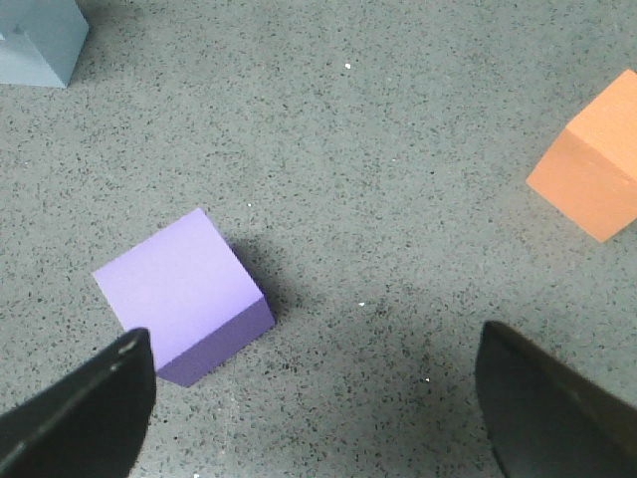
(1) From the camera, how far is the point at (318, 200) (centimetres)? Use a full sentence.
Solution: The point at (318, 200) has a depth from the camera of 31.9 centimetres.
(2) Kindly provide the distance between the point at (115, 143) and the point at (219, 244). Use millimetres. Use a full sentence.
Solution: The segment joining the point at (115, 143) and the point at (219, 244) has a length of 145 millimetres.
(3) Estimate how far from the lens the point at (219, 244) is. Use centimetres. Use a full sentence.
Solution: The camera is separated from the point at (219, 244) by 24.4 centimetres.
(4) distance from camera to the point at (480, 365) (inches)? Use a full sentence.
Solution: The range from the camera to the point at (480, 365) is 4.5 inches.
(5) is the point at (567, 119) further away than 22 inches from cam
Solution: no
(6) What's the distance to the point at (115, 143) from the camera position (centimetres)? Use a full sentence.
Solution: From the viewpoint of this photo, the point at (115, 143) is 33.8 centimetres away.
